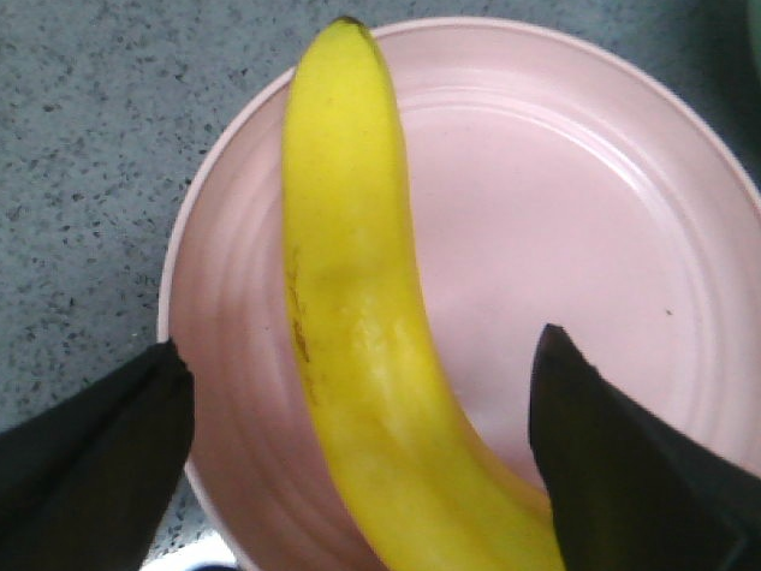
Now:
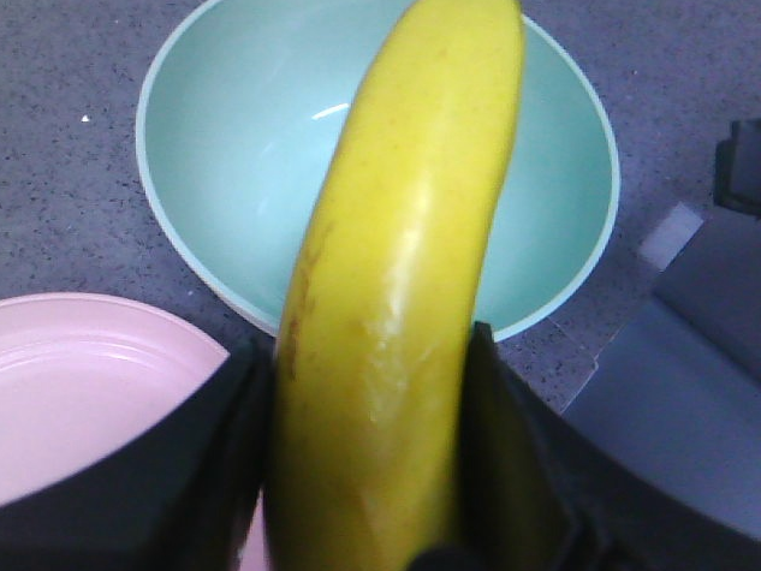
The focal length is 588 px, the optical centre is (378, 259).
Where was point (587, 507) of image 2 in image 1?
on the gripper
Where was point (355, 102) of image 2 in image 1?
moved
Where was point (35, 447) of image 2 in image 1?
[489, 212]
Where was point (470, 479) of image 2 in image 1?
on the gripper
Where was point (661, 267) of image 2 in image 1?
out of view
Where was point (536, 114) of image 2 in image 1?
out of view
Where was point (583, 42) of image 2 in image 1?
out of view
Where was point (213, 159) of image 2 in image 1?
out of view
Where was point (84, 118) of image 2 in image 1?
out of view
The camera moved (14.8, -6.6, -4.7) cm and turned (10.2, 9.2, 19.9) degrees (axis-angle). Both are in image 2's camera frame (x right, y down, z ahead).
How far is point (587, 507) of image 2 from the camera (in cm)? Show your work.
Same point in image 1: it moves with the camera, so can't triangulate
Depth by eye ≈ 7.1 cm
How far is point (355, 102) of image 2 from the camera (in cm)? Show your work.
Same point in image 1: it moved, so can't triangulate
Depth by eye ≈ 12.8 cm
